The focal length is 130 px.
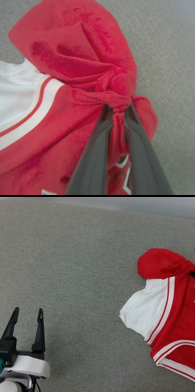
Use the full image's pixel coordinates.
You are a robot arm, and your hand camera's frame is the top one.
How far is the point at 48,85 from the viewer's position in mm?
121

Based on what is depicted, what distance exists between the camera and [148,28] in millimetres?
172

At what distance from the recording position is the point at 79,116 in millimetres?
110

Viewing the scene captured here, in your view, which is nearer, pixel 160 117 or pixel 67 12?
pixel 67 12

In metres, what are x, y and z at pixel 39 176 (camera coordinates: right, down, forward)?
(-0.046, 0.063, 0.112)

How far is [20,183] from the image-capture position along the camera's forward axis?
11.7 centimetres

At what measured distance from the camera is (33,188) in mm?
112

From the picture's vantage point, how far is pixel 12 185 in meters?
0.118

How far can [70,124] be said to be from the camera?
111 mm

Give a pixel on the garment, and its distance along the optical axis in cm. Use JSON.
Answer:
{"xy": [66, 62], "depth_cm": 11.5}

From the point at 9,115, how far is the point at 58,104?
0.180 feet

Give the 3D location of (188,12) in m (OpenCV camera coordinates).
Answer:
(0.243, -0.228, 0.313)

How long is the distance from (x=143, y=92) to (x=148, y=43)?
69 mm

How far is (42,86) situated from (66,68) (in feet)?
0.088

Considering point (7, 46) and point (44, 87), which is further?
point (7, 46)

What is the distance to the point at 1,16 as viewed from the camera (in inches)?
6.17

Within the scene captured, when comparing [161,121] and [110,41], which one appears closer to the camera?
[110,41]

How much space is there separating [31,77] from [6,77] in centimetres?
2.7
